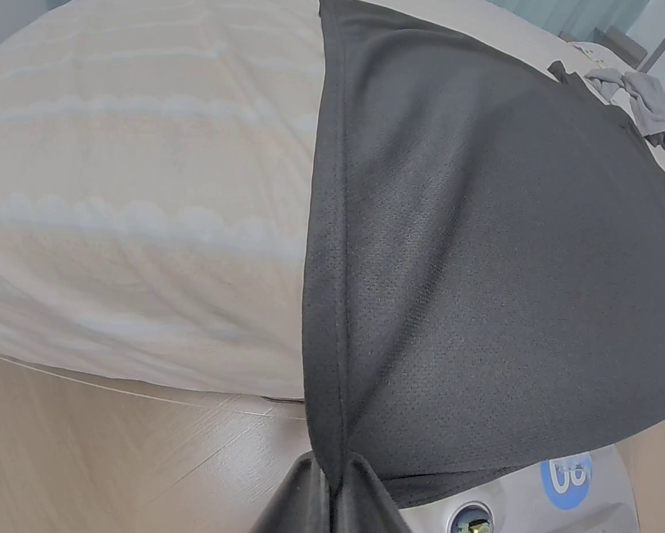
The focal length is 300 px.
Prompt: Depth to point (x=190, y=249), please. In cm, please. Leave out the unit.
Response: 12.9

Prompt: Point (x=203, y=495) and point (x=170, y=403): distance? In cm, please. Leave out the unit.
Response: 16.2

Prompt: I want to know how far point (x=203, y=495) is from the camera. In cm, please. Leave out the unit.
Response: 36.1

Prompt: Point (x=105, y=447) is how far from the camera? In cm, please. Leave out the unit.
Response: 36.7

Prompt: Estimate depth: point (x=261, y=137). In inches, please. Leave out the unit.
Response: 5.9

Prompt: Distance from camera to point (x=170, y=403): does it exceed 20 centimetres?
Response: yep

